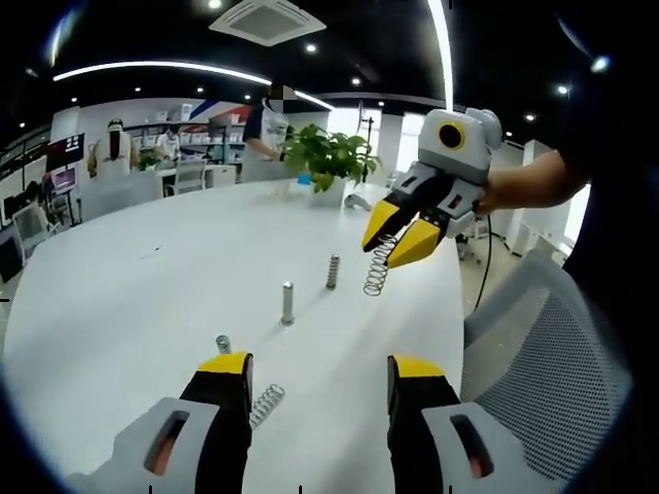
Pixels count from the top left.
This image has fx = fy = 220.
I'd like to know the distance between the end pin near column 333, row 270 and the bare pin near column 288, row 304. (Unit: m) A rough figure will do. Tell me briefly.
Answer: 0.11 meters
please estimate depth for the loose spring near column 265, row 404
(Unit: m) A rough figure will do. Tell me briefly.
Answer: 0.16 meters from the camera.
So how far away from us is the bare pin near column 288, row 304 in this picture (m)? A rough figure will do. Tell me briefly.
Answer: 0.25 meters or so.
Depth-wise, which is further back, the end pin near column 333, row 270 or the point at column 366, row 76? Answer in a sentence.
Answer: The point at column 366, row 76 lies farther out.
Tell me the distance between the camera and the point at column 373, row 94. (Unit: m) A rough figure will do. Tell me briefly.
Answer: 4.02 meters or so.
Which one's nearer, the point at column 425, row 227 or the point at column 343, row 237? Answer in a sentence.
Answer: That would be the point at column 425, row 227.
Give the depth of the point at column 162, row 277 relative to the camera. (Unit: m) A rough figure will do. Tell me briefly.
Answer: 0.30 meters or so.
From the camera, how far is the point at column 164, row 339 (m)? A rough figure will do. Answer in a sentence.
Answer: That's 0.19 meters.
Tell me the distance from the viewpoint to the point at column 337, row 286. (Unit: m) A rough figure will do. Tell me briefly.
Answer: Close to 0.35 meters.
